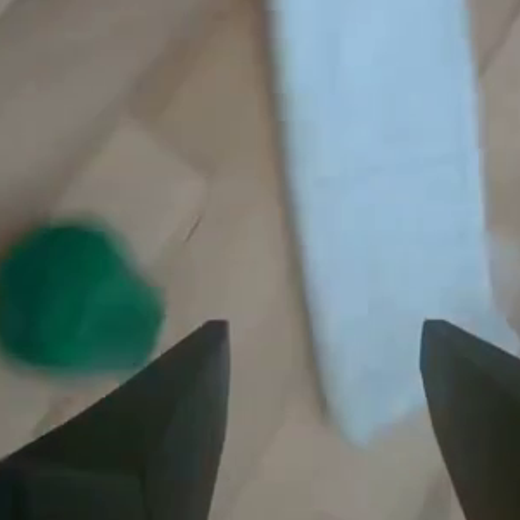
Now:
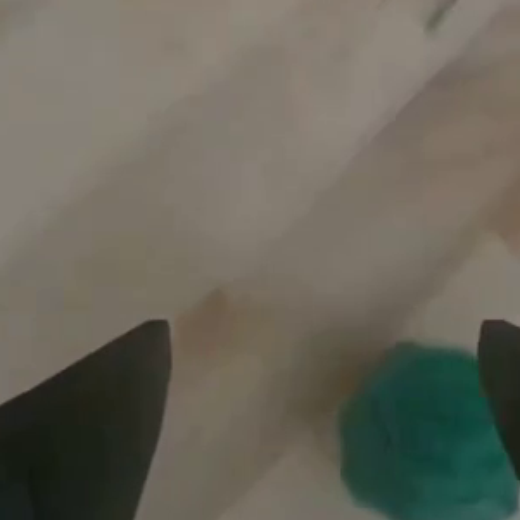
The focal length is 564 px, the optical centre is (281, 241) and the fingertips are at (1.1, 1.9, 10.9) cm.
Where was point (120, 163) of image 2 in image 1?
out of view
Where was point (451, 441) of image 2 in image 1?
[82, 287]
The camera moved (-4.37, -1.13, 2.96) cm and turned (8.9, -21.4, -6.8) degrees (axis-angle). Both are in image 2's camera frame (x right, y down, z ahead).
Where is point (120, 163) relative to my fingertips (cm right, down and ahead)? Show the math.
Match in image 1: out of view, so can't triangulate
Estimated depth ~ 16.4 cm
Right of the camera = (x - centre x) * depth / focal length = (120 - 281) * 16.4 / 564 = -4.7 cm
Down from the camera = (y - centre y) * depth / focal length = (163 - 241) * 16.4 / 564 = -2.3 cm
Offset = (right, down, depth) - fingertips = (-4.7, -2.3, 16.4) - (1.1, 1.9, 10.9) = (-5.8, -4.2, 5.5) cm
If I closed now, would that point be between the fingertips? no
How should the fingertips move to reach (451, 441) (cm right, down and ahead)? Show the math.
Match in image 1: (82, 287)
Lens distortion: small
Without the rotation = (82, 287) rotated by (-8.9, 21.4, 6.8) degrees = (289, 361)
Parallax in x = 289 - 451 = -162 px
Pixels from centre = 289 - 281 = 8 px
Depth = (focal length * move right - pixels from centre * move ahead) / parallax = (564 * (-4.37) - 8 * 2.96) / (-162) = (-2464.68 - 23.68) / (-162) = -2488.36 / (-162) = 15.4 cm
Right of the camera = (x - centre x) * depth / focal length = (451 - 281) * 15.4 / 564 = 4.6 cm
Down from the camera = (y - centre y) * depth / focal length = (441 - 241) * 15.4 / 564 = 5.5 cm
Offset = (right, down, depth) - fingertips = (4.6, 5.5, 15.4) - (1.1, 1.9, 10.9) = (3.5, 3.6, 4.5) cm
If I closed now, would that point be between the fingertips? no
